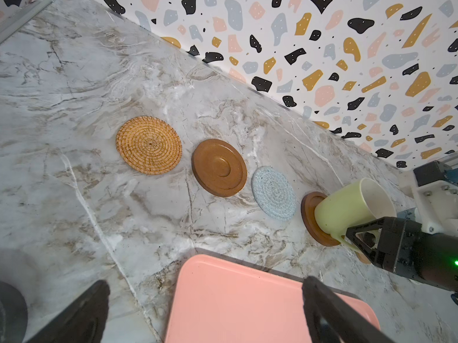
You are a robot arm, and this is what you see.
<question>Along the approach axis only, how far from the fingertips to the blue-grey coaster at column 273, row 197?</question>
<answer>Around 10.6 inches.</answer>
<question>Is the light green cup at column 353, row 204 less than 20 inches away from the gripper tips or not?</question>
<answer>Yes.</answer>
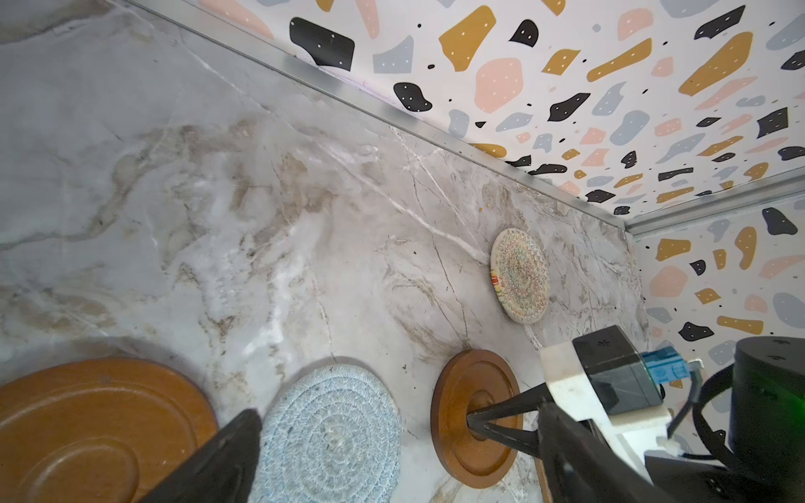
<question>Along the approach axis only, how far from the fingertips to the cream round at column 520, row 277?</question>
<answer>Around 9.1 inches.</answer>
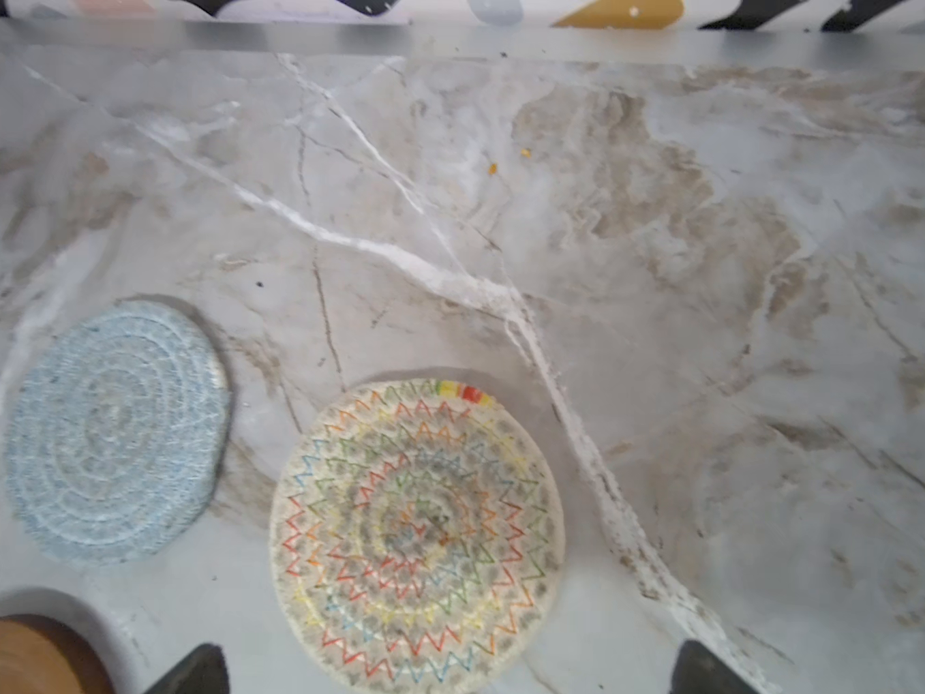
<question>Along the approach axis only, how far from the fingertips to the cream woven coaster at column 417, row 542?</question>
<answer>Around 2.6 inches.</answer>
